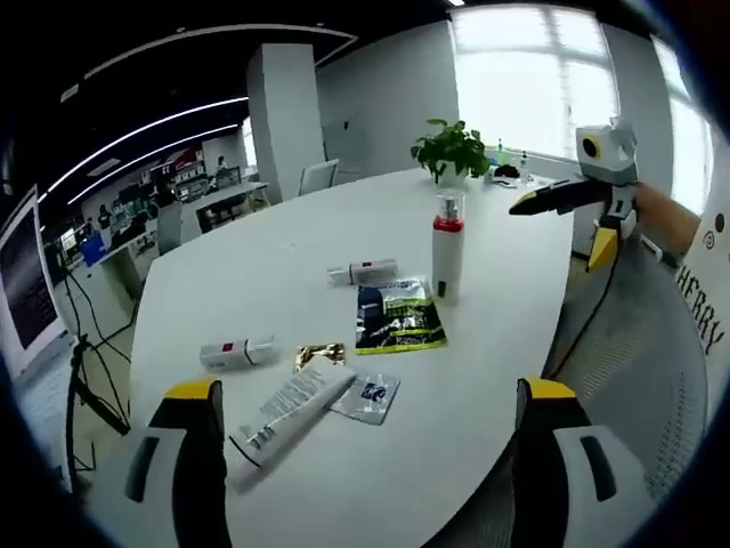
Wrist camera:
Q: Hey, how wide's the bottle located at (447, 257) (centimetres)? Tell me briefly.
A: The width of the bottle located at (447, 257) is 4.0 centimetres.
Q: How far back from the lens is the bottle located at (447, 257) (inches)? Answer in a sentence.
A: The distance between the lens and the bottle located at (447, 257) is 12.2 inches.
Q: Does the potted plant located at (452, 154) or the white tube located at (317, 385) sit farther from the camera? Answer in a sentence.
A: Of the potted plant located at (452, 154) and the white tube located at (317, 385), the one farther from the camera is the potted plant.
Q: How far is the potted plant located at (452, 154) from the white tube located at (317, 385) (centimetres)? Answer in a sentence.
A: distance from the potted plant located at (452, 154) to the white tube located at (317, 385) is roughly 102.4 centimetres
